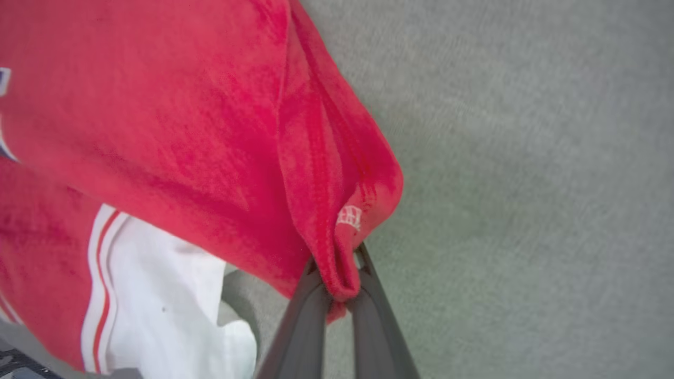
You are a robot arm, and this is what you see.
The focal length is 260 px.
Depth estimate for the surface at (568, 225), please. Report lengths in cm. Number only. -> 13
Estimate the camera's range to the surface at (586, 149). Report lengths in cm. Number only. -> 13
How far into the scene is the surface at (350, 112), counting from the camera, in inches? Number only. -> 5
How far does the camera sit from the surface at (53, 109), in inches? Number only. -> 6
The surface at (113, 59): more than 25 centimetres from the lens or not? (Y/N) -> N
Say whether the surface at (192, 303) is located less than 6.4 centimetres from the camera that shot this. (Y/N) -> N
